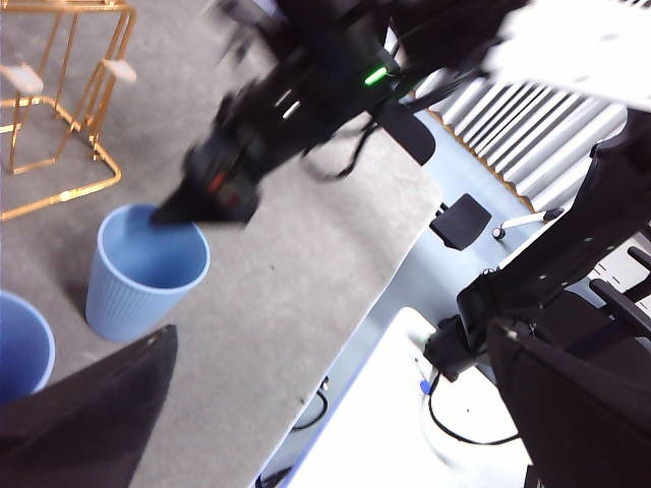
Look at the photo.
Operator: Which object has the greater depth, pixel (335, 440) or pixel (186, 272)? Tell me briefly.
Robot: Looks like pixel (335, 440).
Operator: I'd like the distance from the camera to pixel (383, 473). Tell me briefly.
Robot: 47.6 cm or so.
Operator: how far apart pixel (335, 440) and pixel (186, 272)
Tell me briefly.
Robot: About 22.8 cm, straight-line.
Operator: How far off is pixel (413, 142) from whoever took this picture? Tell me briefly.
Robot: Looks like 181.7 cm.
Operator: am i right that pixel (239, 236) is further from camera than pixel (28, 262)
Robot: Yes
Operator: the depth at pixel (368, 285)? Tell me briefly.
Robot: Close to 64.0 cm.
